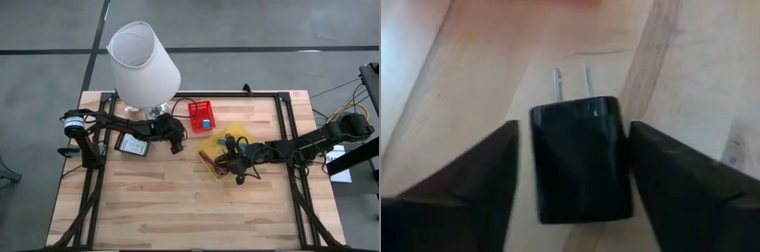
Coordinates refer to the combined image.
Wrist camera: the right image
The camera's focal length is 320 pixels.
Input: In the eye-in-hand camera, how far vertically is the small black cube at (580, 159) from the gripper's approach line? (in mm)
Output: 3 down
